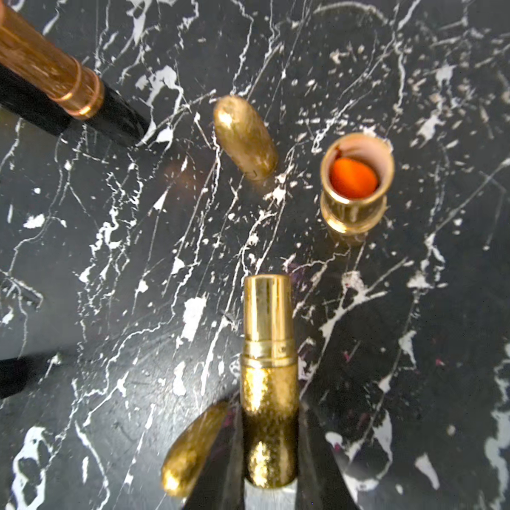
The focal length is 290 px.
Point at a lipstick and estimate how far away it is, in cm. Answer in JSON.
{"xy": [4, 36], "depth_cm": 9.3}
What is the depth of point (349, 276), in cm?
12.1
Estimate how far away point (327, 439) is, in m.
0.076
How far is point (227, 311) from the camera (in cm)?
13.2
